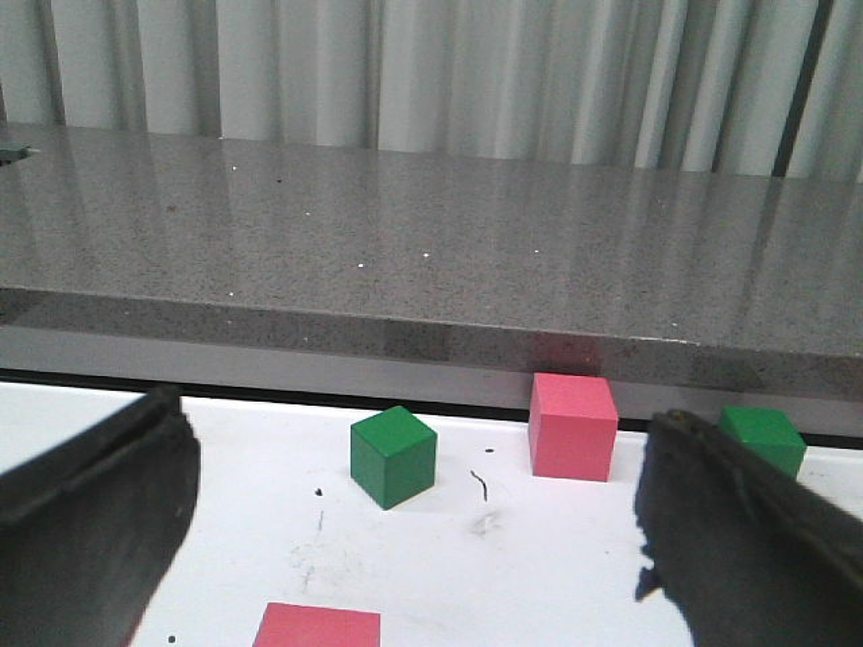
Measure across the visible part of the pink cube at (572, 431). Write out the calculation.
Real size ≈ 8.2 cm
Edges: (569, 478), (577, 376)
Size in the image = √((577 − 569)² + (478 − 376)²) = 102 px
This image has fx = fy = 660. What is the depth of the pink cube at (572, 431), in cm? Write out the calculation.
Distance from the camera = focal length × real size / size in the image = 660 × 8.2 / 102 = 53.1 cm
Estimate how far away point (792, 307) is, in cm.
62.1
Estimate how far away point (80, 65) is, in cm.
113.3
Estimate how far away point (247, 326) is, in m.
0.57
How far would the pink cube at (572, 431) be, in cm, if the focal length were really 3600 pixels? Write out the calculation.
Distance from the camera = focal length × real size / size in the image = 3600 × 8.2 / 102 = 289.4 cm
